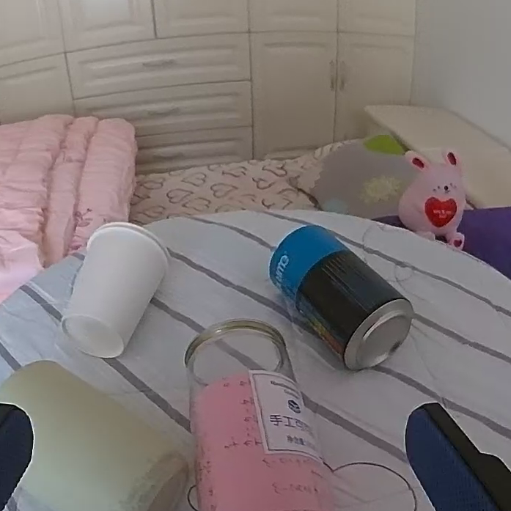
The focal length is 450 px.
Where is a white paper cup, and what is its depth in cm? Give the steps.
Location: (125, 262)
Opposite edges: (80, 349), (141, 228)
Size in the image = sqrt((141 - 80)^2 + (349 - 228)^2) = 136 px
True size: about 10.8 cm
Depth = focal length * true size / size in the image = 450 * 10.8 / 136 = 35.7 cm
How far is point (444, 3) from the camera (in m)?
1.444
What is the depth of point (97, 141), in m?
1.366
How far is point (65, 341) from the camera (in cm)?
35.6
